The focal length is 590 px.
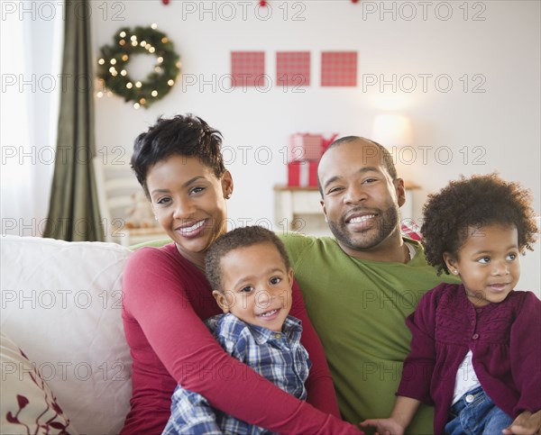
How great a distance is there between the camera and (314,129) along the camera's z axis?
5.22 metres

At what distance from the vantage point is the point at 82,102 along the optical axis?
15.2 ft

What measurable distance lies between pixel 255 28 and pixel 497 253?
419 centimetres

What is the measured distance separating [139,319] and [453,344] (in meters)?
0.73

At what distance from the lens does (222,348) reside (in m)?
1.25

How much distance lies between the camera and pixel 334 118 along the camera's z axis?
17.0 ft

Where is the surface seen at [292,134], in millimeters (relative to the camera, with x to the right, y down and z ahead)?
(194, -730, 5223)

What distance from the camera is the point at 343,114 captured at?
520 centimetres

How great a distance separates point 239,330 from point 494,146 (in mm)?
4579

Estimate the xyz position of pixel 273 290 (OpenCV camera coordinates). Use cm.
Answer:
(1, 16, 133)

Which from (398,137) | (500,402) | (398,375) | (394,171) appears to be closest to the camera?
(500,402)

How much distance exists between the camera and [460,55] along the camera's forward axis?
5.21 m

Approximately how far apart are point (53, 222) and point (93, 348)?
10.3 ft

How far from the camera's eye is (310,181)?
4996 mm

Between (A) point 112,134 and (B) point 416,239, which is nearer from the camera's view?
(B) point 416,239

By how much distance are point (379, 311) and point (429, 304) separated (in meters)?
0.14

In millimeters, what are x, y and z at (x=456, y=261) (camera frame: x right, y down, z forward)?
(446, 106, 1422)

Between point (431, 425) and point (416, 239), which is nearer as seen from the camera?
point (431, 425)

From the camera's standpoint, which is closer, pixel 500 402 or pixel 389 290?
pixel 500 402

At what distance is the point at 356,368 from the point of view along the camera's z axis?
1513 mm

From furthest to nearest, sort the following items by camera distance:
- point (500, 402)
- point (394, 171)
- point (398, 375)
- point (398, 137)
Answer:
point (398, 137)
point (394, 171)
point (398, 375)
point (500, 402)

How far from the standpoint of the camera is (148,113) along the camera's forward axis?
5148 millimetres
